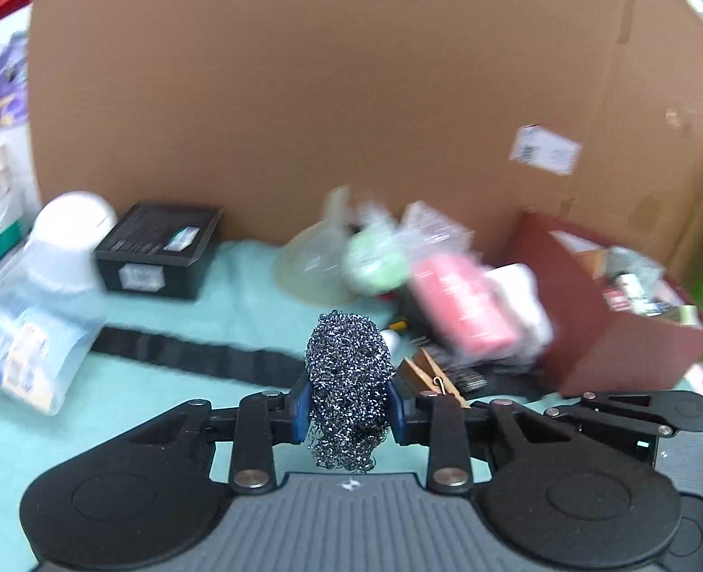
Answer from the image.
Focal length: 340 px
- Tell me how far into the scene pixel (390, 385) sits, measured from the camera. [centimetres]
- It's about 12.1cm away.
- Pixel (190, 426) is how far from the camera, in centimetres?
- I'd say 7.6cm.
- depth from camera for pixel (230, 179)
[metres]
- About 0.317m.
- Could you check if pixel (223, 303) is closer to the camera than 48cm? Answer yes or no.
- yes
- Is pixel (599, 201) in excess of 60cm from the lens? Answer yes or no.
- no
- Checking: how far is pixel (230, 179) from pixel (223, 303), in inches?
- Roughly 5.1in.
